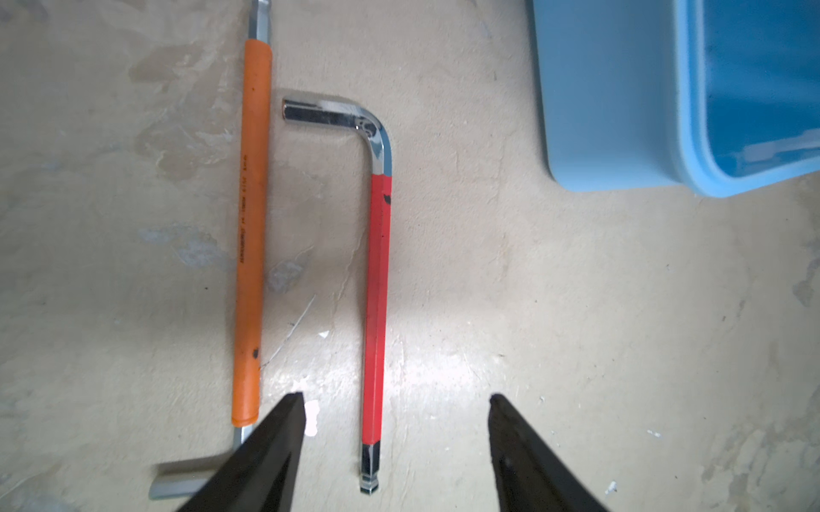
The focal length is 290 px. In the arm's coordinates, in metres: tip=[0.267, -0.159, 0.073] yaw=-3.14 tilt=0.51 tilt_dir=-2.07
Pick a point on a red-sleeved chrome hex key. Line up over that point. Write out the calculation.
Red-sleeved chrome hex key: at (311, 109)
Going straight down, the gripper lands at: (365, 354)
Gap right in the picture ≈ -0.025 m
Gap up in the picture ≈ 0.108 m
Picture right, in the arm's axes = (cos(yaw), sin(yaw)) = (cos(-3.14), sin(-3.14)) = (-1.000, -0.002)
Picture up, in the arm's axes = (-sin(yaw), cos(yaw)) = (0.002, -1.000)
Move = gap right * picture right + gap up * picture up = -0.025 * (-1.000, -0.002) + 0.108 * (0.002, -1.000) = (0.025, -0.108) m
New position = tip + move = (0.267, -0.159) + (0.025, -0.108) = (0.292, -0.267) m
Distance to move = sqrt(0.025^2 + (-0.108)^2) = 0.111 m
Already lined up (within 0.02 m)? 0.111 >= 0.02, so no
